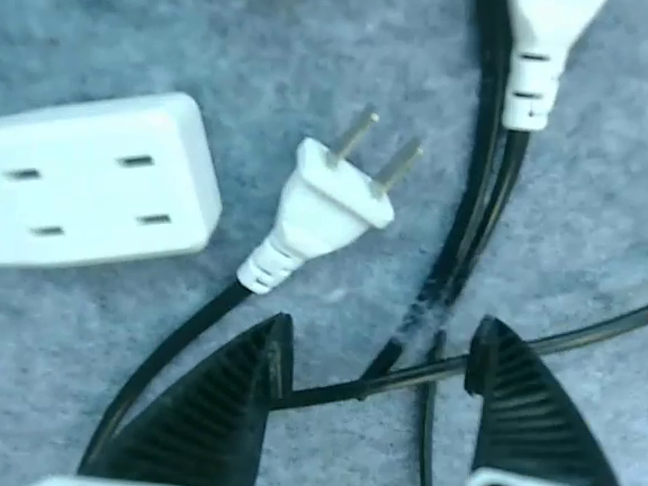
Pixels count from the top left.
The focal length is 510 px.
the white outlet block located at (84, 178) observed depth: 9.8 cm
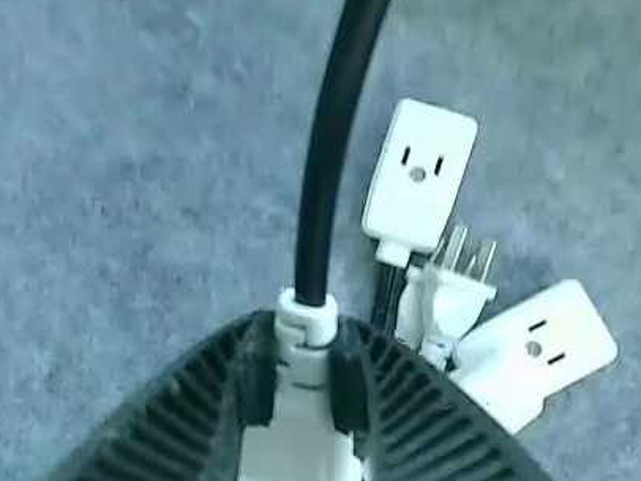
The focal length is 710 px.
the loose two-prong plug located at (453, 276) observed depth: 22.8 cm
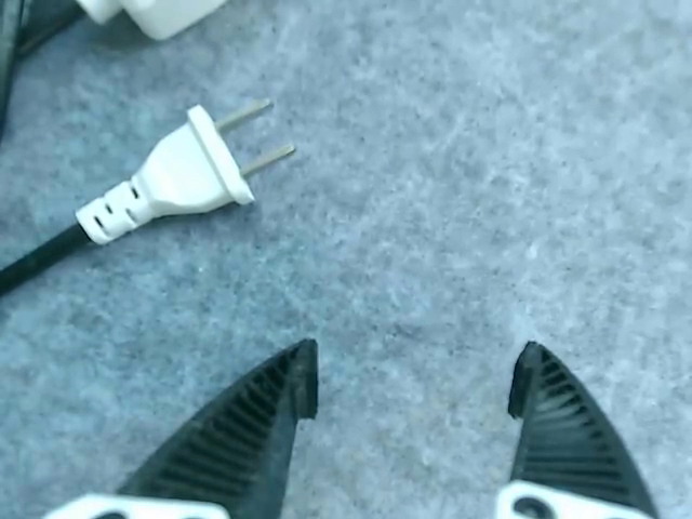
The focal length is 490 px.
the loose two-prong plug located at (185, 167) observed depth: 11.3 cm
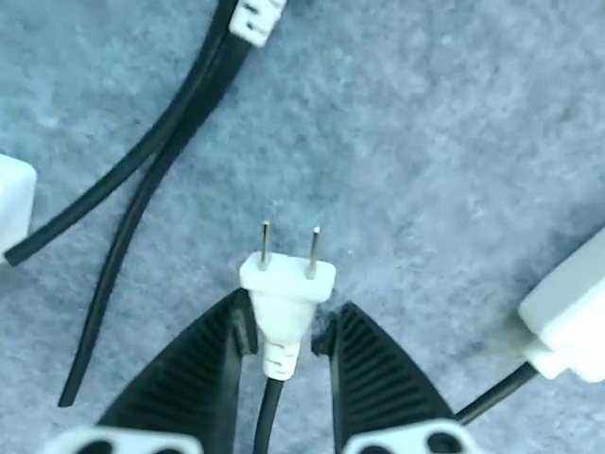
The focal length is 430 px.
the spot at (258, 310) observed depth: 11.1 cm
